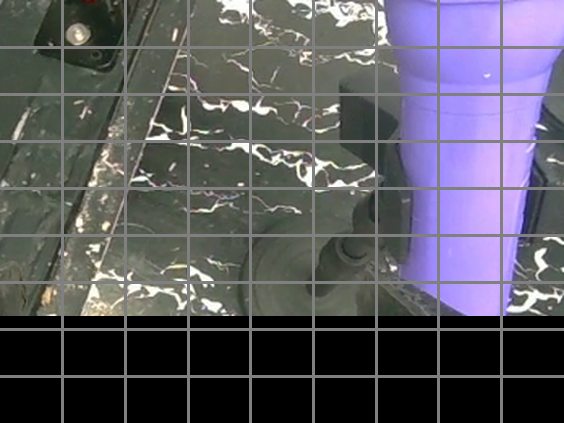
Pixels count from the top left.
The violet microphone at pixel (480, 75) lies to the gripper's right.
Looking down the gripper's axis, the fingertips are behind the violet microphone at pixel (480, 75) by 3.3 cm.
